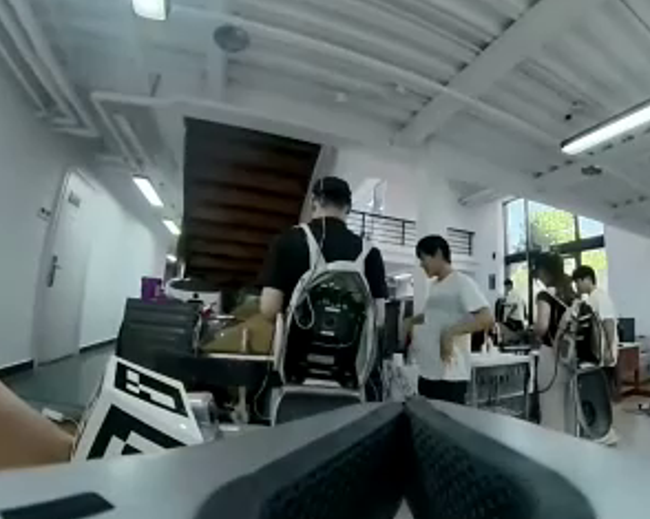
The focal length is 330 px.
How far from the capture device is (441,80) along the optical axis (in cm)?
217.7

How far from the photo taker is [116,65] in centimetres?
239.6

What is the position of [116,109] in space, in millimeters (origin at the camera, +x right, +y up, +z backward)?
(-1827, 1217, -2582)

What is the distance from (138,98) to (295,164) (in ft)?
5.097

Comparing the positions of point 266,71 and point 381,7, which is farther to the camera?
point 266,71

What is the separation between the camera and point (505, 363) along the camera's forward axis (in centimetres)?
267.8

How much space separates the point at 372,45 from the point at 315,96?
30.37 inches

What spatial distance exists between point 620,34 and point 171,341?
366.4cm

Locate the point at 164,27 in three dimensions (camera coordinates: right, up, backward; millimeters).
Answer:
(-1179, 1544, -1983)

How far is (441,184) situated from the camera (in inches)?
119.82

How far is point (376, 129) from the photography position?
2.850m

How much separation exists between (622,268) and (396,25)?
5.772 m

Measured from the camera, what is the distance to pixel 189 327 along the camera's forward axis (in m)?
2.472

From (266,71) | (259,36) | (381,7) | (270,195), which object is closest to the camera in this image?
(381,7)

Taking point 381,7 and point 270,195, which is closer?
point 381,7

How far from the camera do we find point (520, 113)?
2.326 m

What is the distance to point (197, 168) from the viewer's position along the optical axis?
335.6 cm

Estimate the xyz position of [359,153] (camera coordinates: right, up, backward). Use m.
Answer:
(0.296, 0.984, -3.001)

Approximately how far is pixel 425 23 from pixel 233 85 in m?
1.597

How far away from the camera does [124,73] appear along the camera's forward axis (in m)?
2.501

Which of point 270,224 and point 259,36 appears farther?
point 270,224

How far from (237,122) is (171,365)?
1949 millimetres

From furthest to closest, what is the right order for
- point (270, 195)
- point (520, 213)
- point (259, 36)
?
1. point (520, 213)
2. point (270, 195)
3. point (259, 36)
